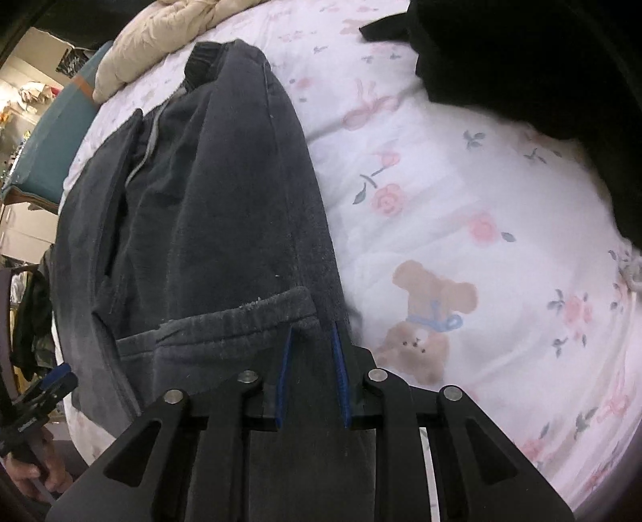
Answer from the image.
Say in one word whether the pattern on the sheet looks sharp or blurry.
Sharp
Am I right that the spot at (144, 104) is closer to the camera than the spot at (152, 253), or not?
no
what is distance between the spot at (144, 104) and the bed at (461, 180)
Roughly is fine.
0.51 meters
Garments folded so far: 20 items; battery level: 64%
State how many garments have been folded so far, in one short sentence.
20 items have been folded so far.
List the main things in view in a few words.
Dark pants, patterned bedsheet, black fabric, gripper jaws
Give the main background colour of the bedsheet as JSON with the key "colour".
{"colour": "white"}
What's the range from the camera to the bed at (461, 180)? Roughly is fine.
0.12 meters
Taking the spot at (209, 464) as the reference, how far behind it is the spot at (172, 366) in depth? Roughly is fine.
0.08 meters
